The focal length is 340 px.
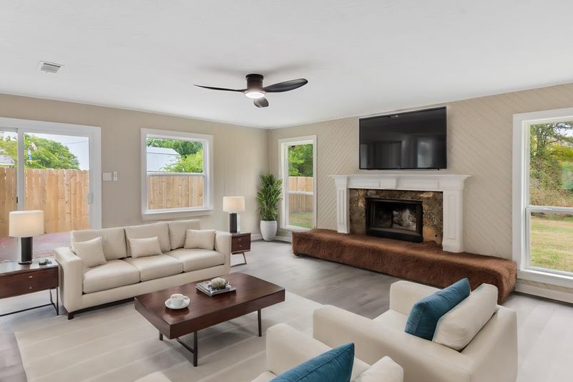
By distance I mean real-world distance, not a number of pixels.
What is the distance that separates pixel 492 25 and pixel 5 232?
6.01m

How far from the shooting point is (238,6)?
2225mm

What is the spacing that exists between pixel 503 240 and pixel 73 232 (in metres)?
5.42

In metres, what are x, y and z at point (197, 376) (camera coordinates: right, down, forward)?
(-0.64, 1.33, 2.40)

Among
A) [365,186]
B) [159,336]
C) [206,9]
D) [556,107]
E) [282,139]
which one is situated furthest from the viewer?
[282,139]

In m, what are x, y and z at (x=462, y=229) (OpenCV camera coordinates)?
(2.48, 0.54, 4.83)

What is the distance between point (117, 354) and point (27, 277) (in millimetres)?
1440

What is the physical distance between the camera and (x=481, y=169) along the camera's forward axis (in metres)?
4.70

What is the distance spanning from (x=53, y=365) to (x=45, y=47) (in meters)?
2.63

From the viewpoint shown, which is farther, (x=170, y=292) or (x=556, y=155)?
(x=556, y=155)

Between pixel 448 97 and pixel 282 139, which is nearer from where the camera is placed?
pixel 448 97

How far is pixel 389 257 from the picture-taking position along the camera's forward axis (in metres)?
4.87

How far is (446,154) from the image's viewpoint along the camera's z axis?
5.00m

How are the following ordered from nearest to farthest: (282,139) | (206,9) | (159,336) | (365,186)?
1. (206,9)
2. (159,336)
3. (365,186)
4. (282,139)

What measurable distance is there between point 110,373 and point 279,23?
9.35 ft

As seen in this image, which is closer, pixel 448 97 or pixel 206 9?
pixel 206 9

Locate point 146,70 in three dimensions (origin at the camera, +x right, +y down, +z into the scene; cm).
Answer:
(-150, -129, 352)

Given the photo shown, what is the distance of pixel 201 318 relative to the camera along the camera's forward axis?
8.48 feet

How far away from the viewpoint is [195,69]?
3470 millimetres

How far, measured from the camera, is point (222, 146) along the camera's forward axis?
22.3ft

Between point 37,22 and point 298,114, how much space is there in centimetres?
420

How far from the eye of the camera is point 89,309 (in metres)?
3.50

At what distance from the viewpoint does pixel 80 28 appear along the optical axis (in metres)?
2.51
